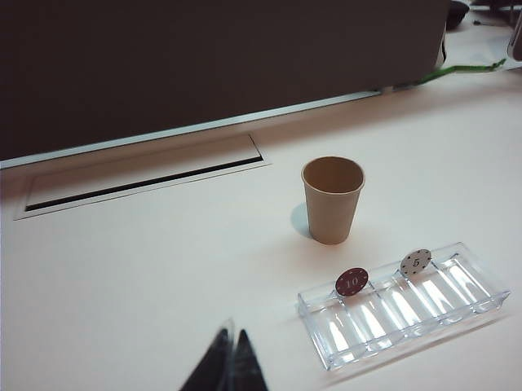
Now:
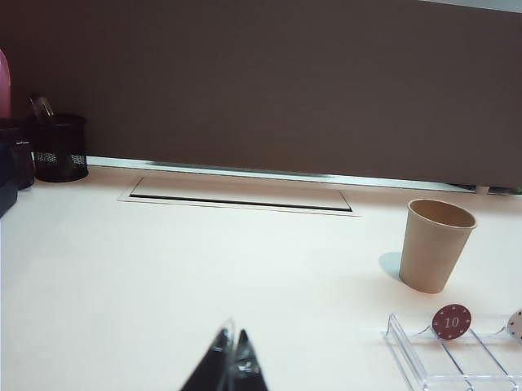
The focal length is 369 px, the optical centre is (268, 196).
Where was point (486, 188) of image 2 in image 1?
[390, 87]
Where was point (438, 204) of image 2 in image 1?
[331, 160]
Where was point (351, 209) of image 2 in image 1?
[261, 157]
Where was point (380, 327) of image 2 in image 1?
[293, 300]
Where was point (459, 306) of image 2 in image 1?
[356, 269]
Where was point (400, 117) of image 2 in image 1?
[291, 41]
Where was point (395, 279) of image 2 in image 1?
[305, 237]
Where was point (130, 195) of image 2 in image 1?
[25, 208]
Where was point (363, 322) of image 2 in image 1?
[278, 300]
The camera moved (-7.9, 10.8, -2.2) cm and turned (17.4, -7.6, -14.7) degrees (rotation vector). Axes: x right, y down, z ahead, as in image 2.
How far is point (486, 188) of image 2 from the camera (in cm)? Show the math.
Match in image 1: (390, 87)
Lens distortion: small
Corrected for the turn = (390, 87) rotated by (-17.4, 7.6, 14.7) degrees = (453, 240)
Shift in y = 240 - 188 = 52 px
Pixels from centre = 240 - 196 = 44 px
Depth = (focal length · move down - pixels from centre · move ahead) / shift = (369 · 10.8 - 44 · (-2.2)) / 52 = (3985.2 - (-96.8)) / 52 = 4082 / 52 = 78.5 cm
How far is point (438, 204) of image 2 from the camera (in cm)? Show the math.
Match in image 1: (331, 160)
Lens distortion: small
Corrected for the turn = (331, 160) rotated by (-17.4, 7.6, 14.7) degrees = (378, 298)
Shift in y = 298 - 204 = 94 px
Pixels from centre = 298 - 196 = 102 px
Depth = (focal length · move down - pixels from centre · move ahead) / shift = (369 · 10.8 - 102 · (-2.2)) / 94 = (3985.2 - (-224.4)) / 94 = 4209.6 / 94 = 44.8 cm
